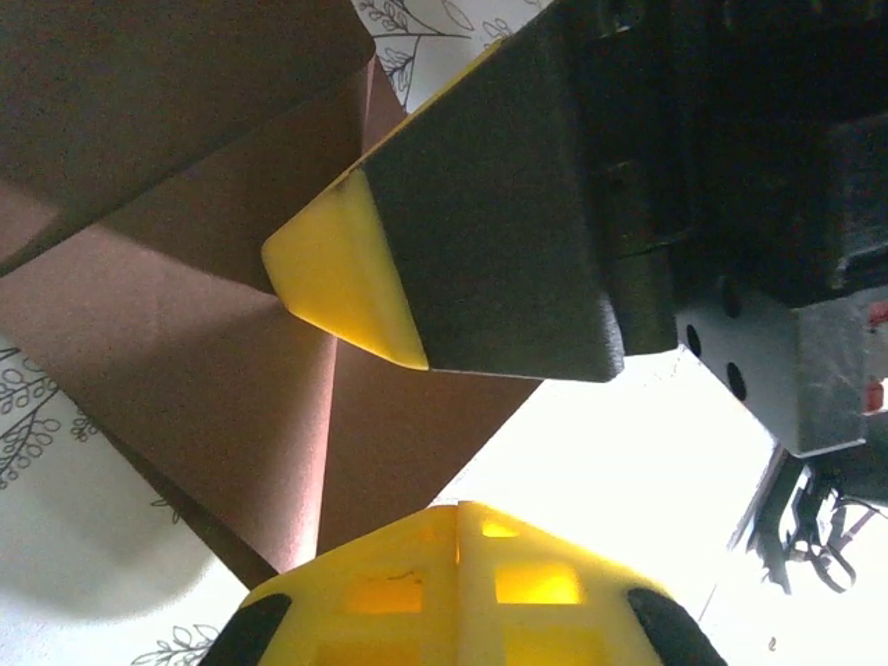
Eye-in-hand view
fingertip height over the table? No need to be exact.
4 centimeters

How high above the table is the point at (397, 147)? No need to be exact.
5 centimeters

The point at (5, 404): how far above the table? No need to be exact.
0 centimeters

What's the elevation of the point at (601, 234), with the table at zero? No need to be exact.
6 centimeters

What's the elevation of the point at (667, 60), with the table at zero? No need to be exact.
7 centimeters

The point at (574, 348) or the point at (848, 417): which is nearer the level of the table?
the point at (574, 348)

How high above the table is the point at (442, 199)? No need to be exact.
5 centimeters

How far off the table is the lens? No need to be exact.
11 centimeters

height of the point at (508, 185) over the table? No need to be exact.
6 centimeters

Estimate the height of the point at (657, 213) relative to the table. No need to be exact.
7 centimeters

